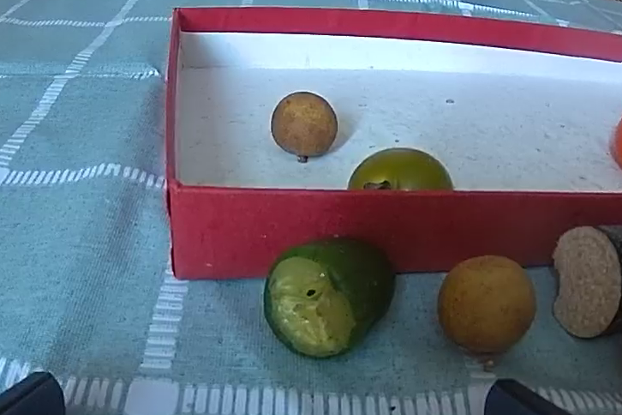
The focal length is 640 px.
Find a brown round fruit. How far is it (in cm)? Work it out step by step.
Pixel: (485, 302)
Opposite edges: (486, 255), (486, 354)
Size in the image = 354 - 255 = 99 px
Actual size ≈ 2.8 cm
Distance from the camera = focal length * actual size / size in the image = 640 * 2.8 / 99 = 18.1 cm
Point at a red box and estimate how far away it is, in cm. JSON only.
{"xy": [242, 201], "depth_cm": 17.9}
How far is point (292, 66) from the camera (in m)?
0.345
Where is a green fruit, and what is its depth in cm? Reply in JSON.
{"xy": [327, 291], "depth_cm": 16.3}
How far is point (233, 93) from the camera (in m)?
0.313
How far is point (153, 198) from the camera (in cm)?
23.7
